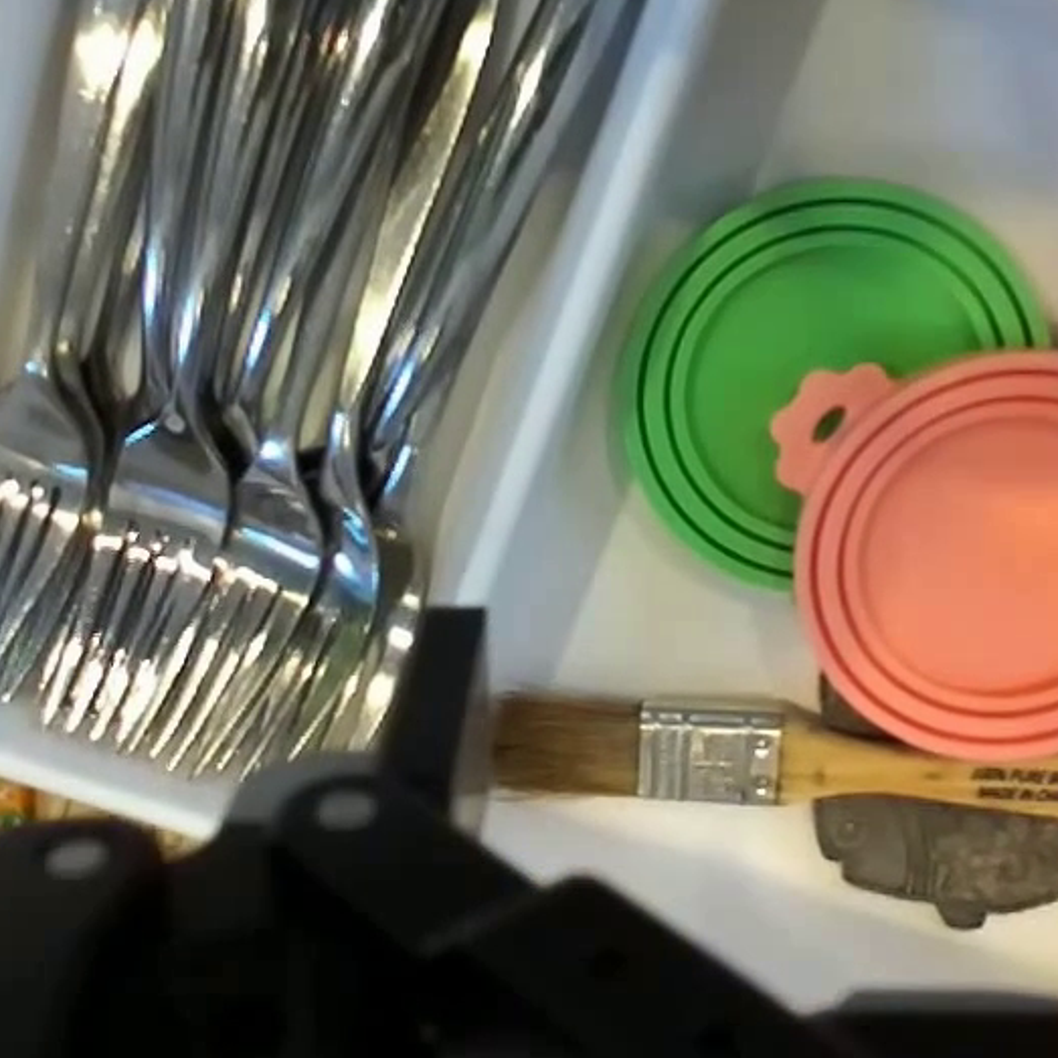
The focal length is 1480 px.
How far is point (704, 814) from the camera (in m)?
0.349
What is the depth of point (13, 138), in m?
0.281
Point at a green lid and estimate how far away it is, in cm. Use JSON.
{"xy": [842, 276], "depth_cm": 30.0}
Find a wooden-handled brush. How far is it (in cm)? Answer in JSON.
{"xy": [743, 751], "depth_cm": 33.0}
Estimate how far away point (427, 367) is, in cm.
30.3
